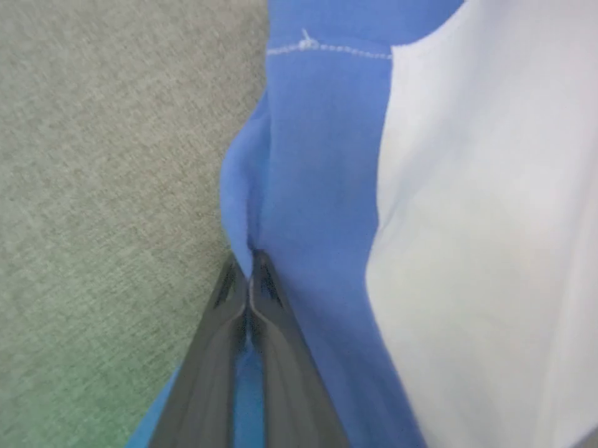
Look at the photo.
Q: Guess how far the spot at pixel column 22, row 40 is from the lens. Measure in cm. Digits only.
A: 9.9
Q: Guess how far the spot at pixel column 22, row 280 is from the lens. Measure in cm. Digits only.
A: 8.3
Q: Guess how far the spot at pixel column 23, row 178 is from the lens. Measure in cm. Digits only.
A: 8.9
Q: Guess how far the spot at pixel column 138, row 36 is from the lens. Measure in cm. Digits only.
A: 10.5
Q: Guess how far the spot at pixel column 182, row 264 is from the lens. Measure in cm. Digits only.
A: 9.2
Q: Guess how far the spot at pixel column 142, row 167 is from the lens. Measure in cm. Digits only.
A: 9.6
